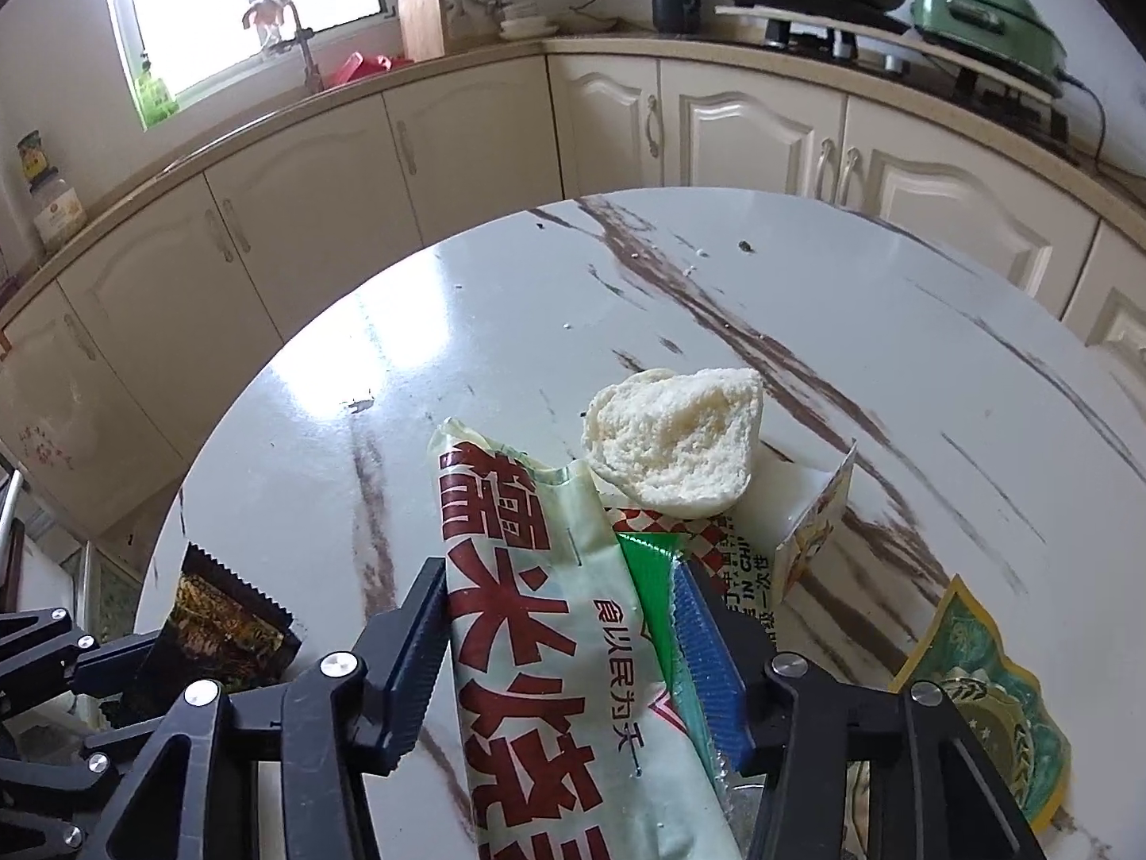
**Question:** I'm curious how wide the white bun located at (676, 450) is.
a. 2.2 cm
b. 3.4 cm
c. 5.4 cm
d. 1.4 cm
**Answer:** c.

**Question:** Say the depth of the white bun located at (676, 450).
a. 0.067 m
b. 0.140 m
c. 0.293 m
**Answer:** b.

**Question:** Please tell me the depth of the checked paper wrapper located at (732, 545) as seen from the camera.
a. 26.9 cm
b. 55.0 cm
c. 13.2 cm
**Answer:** c.

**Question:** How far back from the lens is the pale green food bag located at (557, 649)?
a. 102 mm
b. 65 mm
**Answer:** a.

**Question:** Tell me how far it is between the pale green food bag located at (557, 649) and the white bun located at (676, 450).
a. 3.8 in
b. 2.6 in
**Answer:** b.

